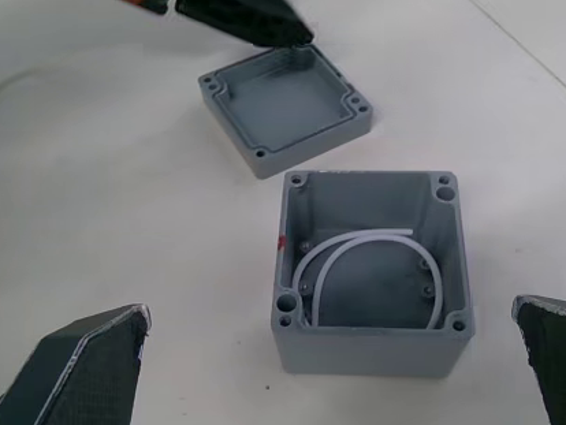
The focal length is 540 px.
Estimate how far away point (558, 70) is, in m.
0.294
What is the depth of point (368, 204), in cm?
22.5
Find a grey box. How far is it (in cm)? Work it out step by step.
Location: (286, 107)
Edge pixels: (226, 131), (344, 78)
Apparent span = sqrt((344 - 226)^2 + (131 - 78)^2) = 129 px
Actual span ≈ 7.1 cm
Depth = focal length * actual span / apparent span = 540 * 7.1 / 129 = 29.7 cm
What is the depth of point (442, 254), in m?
0.211
